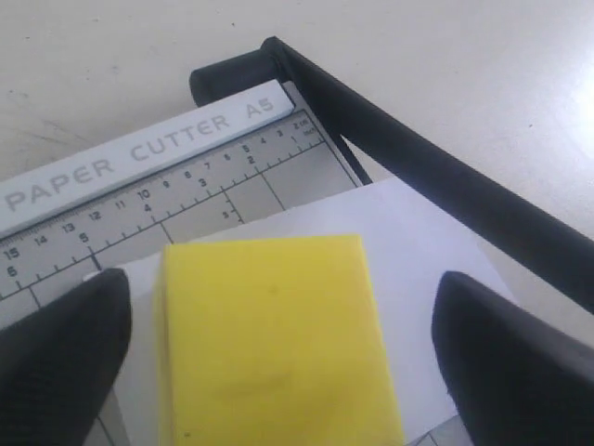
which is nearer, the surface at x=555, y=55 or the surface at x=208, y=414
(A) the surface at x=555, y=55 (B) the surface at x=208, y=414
(B)
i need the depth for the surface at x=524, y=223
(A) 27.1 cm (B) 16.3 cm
(B)
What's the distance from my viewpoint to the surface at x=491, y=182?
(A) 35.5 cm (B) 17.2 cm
(B)
